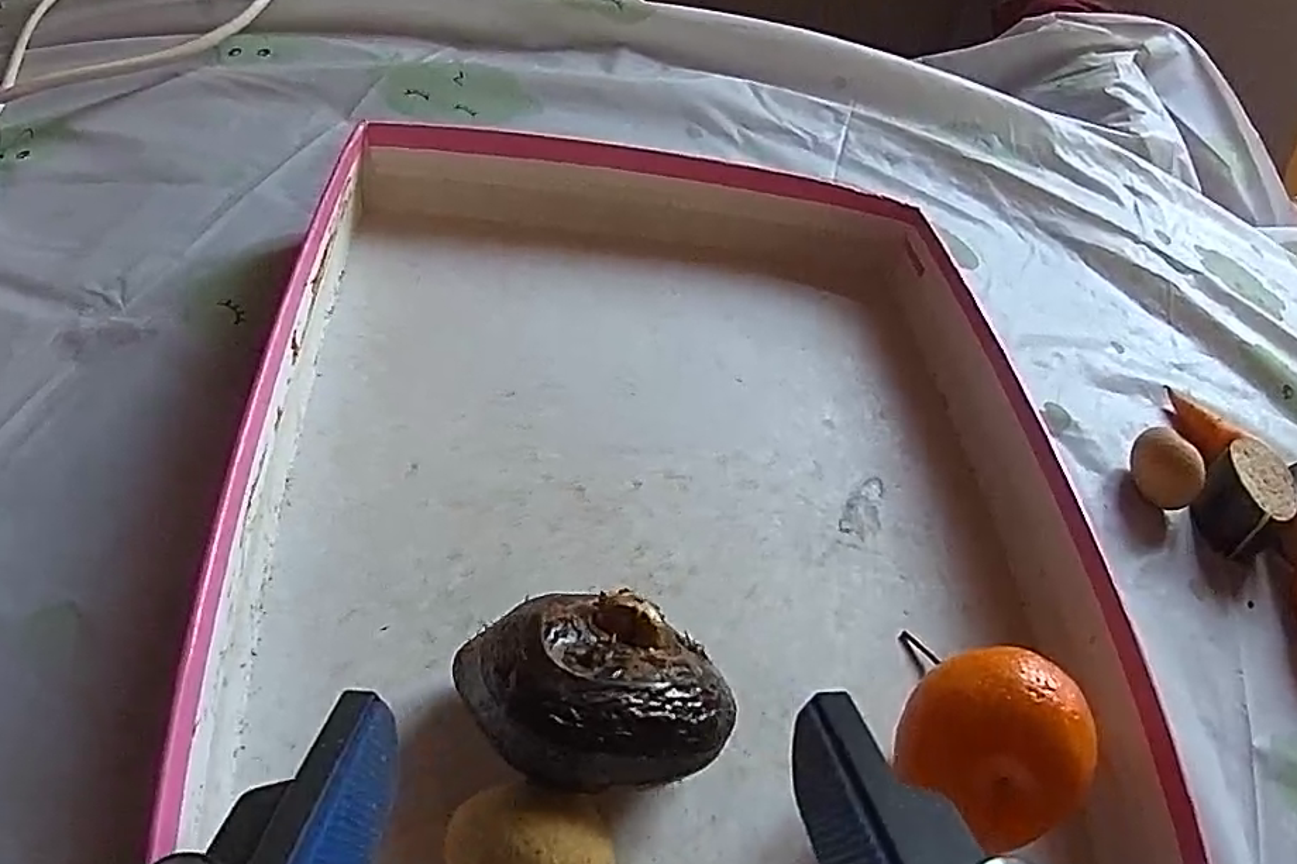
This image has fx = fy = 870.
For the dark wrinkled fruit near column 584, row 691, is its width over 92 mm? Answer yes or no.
No
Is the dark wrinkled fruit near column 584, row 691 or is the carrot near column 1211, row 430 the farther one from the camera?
The carrot
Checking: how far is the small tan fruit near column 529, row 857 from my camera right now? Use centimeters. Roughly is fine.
12 cm
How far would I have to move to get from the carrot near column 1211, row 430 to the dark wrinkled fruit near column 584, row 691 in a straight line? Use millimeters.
276 mm
